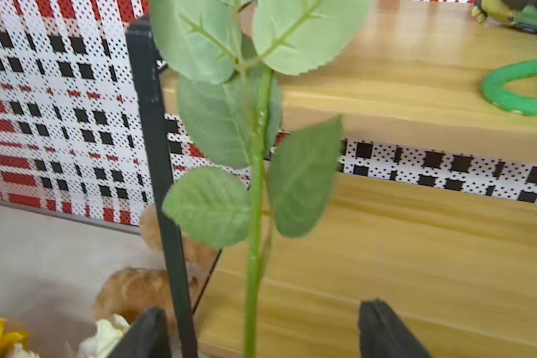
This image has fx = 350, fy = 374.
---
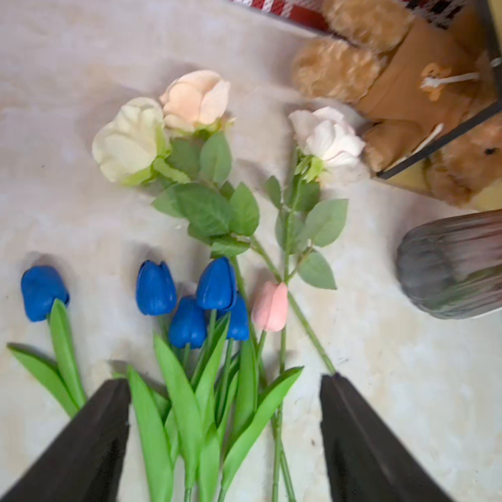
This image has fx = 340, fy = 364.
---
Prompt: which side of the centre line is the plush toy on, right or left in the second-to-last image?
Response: right

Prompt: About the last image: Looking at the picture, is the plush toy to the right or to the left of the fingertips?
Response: right

